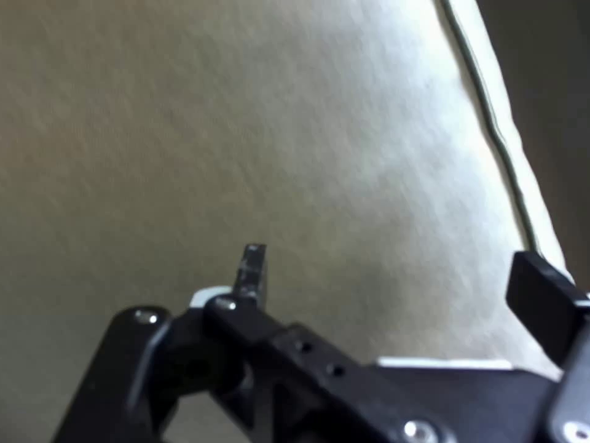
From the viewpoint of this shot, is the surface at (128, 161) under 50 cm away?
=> yes
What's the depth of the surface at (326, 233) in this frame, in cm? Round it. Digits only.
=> 23
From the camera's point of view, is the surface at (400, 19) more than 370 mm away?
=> no
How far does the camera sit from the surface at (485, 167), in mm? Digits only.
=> 253
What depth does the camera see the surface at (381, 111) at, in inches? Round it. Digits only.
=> 9
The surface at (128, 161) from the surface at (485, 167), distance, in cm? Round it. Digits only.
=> 19
